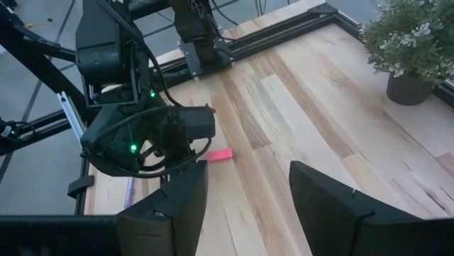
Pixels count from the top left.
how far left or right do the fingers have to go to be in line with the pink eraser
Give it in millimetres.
left 18 mm

